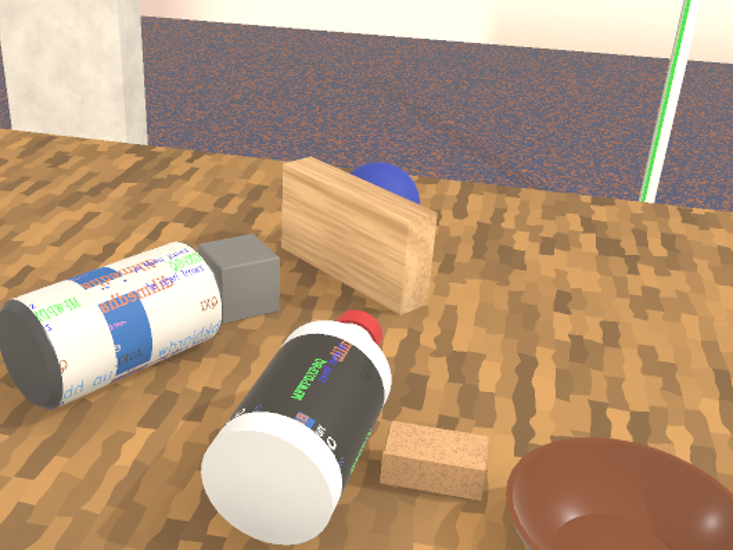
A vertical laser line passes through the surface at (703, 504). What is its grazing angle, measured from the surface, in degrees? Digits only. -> 32
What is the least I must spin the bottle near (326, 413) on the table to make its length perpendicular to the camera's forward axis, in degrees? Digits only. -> 74
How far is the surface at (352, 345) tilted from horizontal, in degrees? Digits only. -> 24
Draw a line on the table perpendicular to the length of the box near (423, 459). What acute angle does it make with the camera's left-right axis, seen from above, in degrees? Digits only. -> 82
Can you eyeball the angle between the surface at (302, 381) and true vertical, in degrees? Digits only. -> 87
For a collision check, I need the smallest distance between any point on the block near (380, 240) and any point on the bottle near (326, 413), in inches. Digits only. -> 3.3
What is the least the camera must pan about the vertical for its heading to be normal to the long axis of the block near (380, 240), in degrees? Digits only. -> 47
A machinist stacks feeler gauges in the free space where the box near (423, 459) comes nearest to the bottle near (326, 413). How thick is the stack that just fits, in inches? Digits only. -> 0.3
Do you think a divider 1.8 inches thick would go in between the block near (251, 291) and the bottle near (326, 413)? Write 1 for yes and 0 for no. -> 1
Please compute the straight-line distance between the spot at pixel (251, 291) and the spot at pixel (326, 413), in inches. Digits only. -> 7.7
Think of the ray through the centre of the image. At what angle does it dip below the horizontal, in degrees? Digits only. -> 27
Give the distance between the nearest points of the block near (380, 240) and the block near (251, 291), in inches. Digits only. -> 2.2
